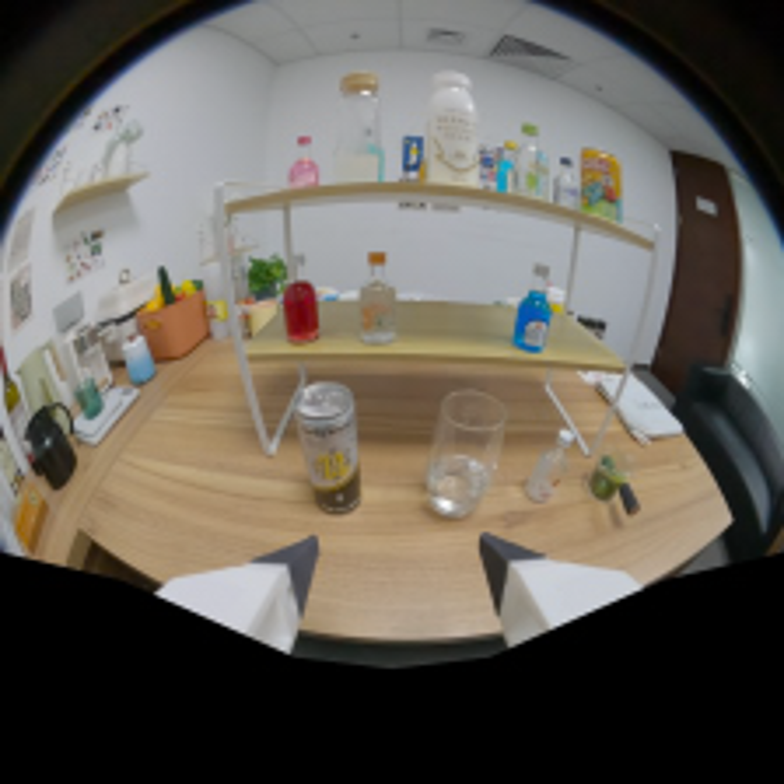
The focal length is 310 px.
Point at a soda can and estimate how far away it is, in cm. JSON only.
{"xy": [323, 411], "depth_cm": 25.6}
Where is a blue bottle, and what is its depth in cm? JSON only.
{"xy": [533, 327], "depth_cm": 30.4}
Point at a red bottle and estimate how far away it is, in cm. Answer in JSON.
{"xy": [299, 309], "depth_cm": 30.7}
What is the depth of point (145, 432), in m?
0.419
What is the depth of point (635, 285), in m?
1.861
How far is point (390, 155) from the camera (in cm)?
152.5
